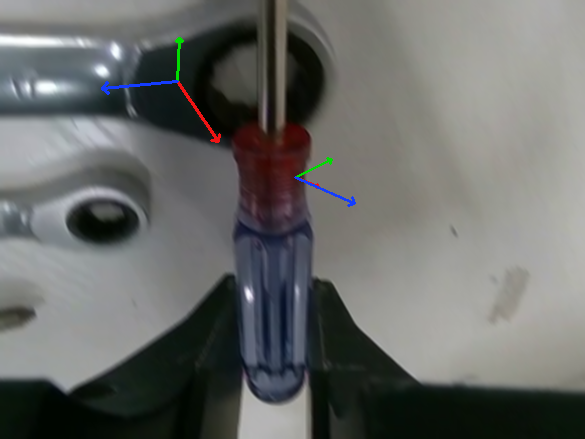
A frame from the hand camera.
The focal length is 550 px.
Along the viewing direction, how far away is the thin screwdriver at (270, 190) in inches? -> 4.1
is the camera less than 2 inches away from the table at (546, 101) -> no
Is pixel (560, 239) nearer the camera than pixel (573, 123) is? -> no
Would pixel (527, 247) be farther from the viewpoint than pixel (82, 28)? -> yes
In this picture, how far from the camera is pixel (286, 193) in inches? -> 4.1
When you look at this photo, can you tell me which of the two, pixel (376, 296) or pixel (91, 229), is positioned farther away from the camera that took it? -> pixel (376, 296)
